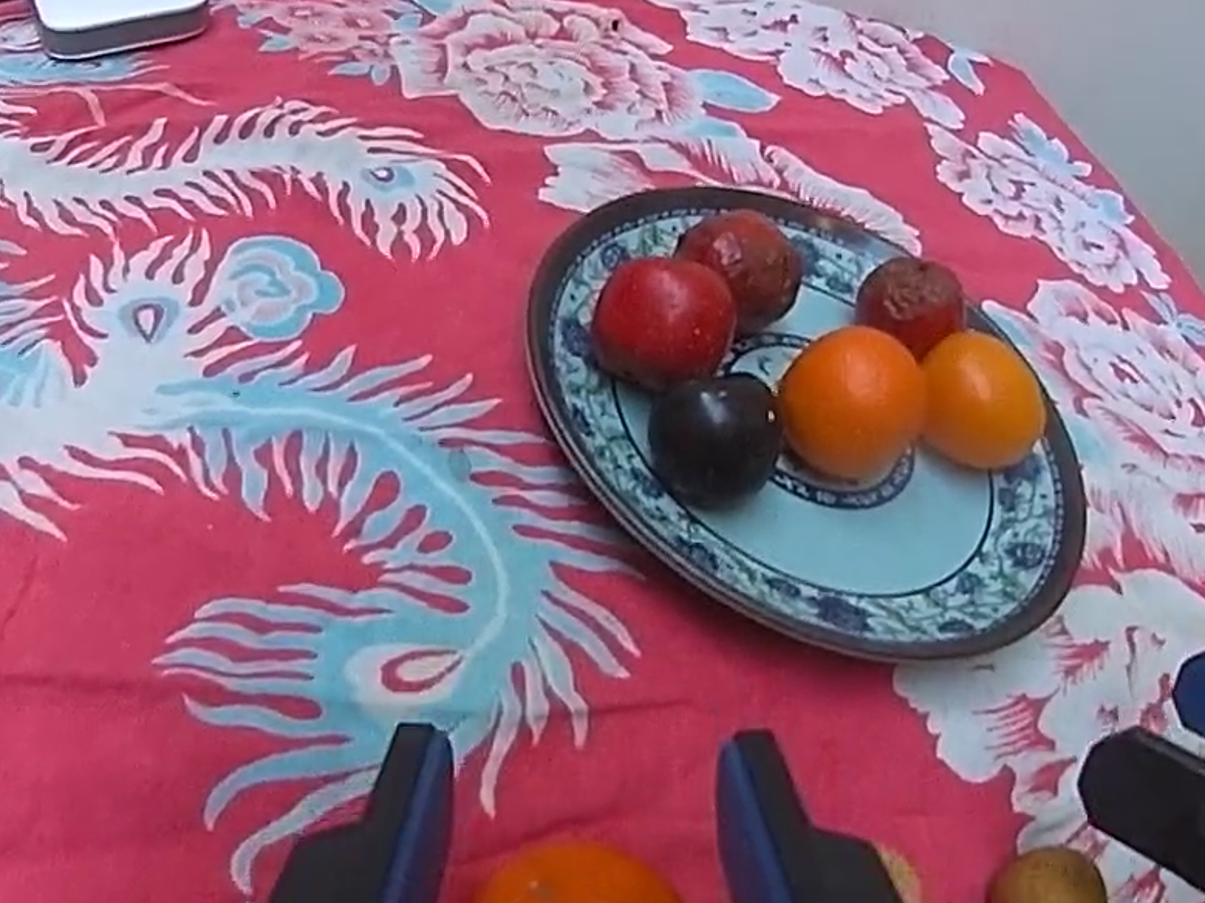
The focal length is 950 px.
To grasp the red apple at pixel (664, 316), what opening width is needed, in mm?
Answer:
Just about 30 mm.
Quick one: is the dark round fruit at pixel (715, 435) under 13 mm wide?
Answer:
No
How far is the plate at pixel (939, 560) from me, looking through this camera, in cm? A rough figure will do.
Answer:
21 cm, roughly.
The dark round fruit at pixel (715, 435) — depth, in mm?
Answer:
The dark round fruit at pixel (715, 435) sits about 187 mm away.
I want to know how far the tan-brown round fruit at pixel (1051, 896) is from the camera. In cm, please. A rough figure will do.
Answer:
The depth is 15 cm.
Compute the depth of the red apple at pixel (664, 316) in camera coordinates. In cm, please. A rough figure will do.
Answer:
That's 19 cm.
